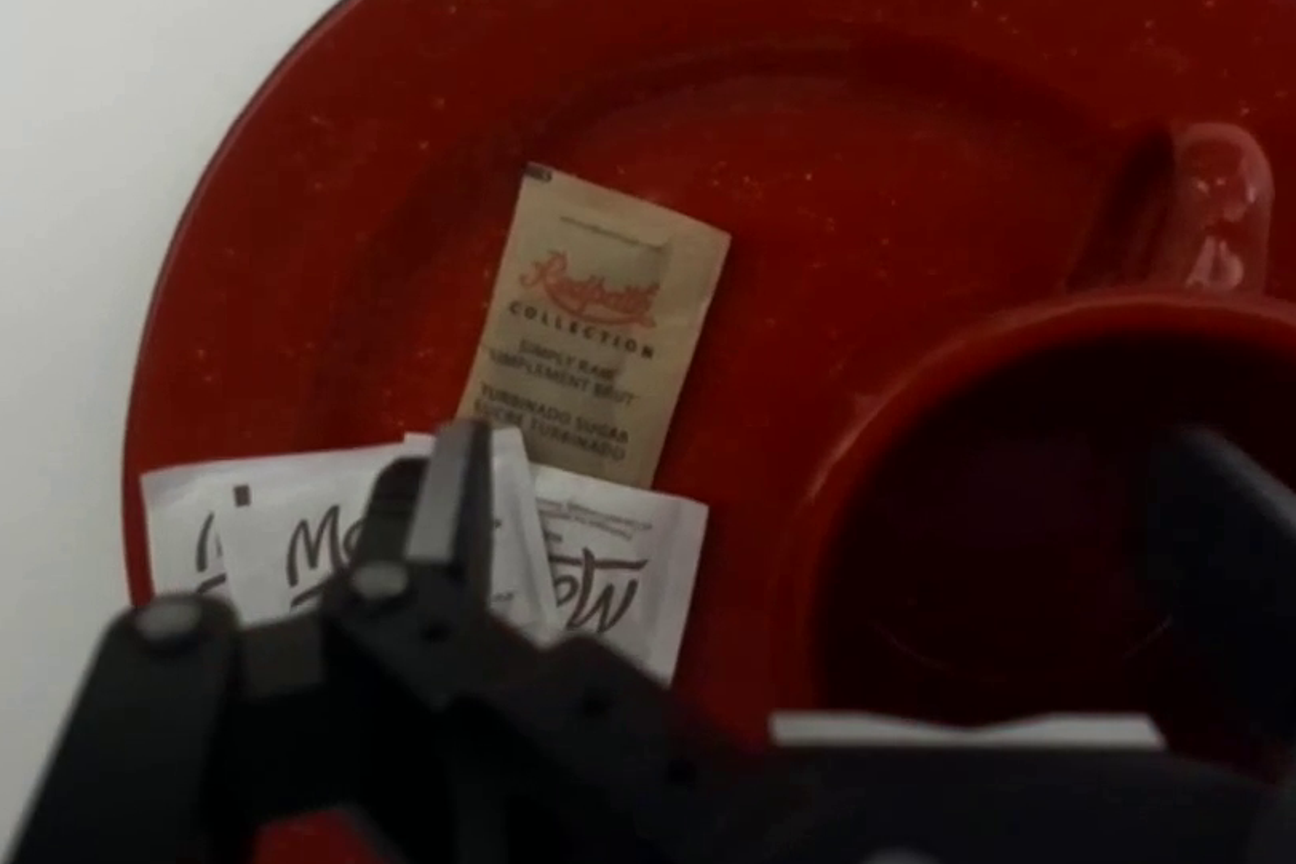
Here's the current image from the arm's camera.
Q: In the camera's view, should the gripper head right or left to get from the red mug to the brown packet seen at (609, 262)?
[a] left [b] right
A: [a] left
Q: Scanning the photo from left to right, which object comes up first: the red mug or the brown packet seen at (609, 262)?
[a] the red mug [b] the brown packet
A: [b] the brown packet
